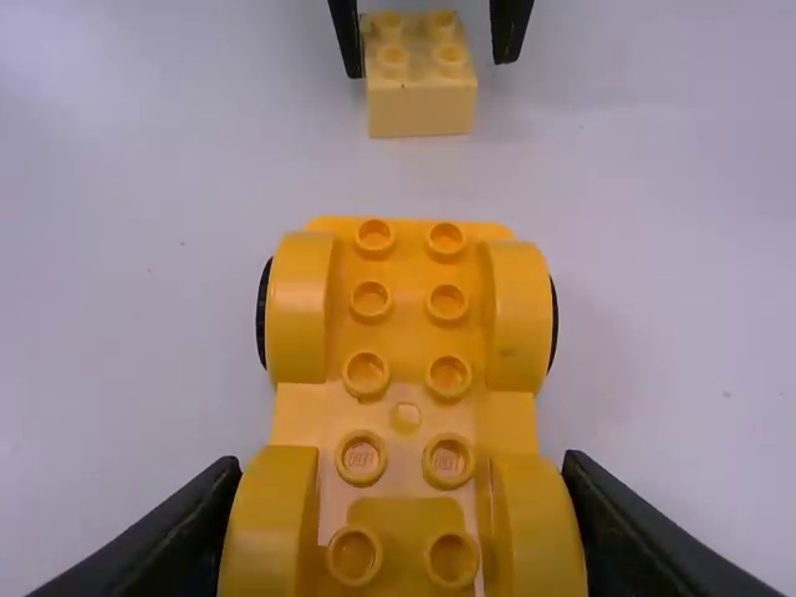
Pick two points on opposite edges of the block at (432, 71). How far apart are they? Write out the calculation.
Real size ~ 3.2 cm
Edges: (366, 76), (474, 69)
Size in pixels = sqrt((474 - 366)**2 + (76 - 69)**2) = 108 px
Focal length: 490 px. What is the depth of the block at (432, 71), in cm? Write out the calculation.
Depth = focal length * real size / size in pixels = 490 * 3.2 / 108 = 14.5 cm
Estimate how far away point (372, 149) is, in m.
0.152
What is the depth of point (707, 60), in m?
0.180
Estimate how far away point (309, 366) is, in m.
0.094
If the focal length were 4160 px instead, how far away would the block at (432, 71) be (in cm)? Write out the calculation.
Depth = focal length * real size / size in pixels = 4160 * 3.2 / 108 = 123.3 cm
